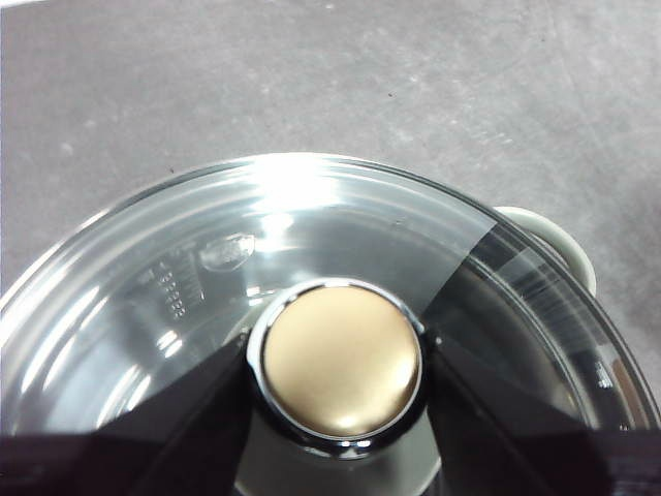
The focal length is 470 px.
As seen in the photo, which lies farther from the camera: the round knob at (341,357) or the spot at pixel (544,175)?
spot at pixel (544,175)
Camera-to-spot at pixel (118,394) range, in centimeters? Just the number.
18.9
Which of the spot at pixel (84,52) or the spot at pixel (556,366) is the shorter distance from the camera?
spot at pixel (556,366)
